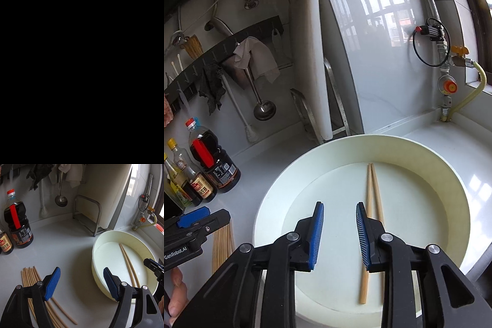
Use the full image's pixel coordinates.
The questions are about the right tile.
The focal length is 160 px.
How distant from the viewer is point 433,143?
0.321 m

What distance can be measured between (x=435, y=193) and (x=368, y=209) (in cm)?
11.6

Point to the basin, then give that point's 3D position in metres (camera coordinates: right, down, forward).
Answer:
(454,202), at (0.169, 0.049, 0.151)

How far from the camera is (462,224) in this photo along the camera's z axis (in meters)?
0.120

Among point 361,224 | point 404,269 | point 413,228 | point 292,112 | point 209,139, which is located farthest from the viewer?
point 292,112

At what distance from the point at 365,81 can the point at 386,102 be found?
78mm

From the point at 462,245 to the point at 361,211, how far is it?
12.8 centimetres

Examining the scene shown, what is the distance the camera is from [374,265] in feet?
0.191

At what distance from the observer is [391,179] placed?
25.4 cm

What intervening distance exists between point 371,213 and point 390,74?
0.290 metres

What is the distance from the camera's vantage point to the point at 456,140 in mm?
303

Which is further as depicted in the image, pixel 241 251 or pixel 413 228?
pixel 413 228

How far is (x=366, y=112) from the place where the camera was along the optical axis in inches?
12.55

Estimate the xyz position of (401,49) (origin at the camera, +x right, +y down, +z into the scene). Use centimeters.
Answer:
(15.9, -26.5, 25.1)

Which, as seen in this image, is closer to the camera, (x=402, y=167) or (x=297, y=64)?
(x=402, y=167)

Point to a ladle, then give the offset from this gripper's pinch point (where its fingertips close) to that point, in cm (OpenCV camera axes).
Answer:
(264, 110), offset (-20.4, -20.6, 29.5)

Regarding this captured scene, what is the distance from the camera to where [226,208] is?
36.9 centimetres

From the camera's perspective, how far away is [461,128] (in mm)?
326

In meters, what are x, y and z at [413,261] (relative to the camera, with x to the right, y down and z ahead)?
(0.041, 0.047, 0.056)
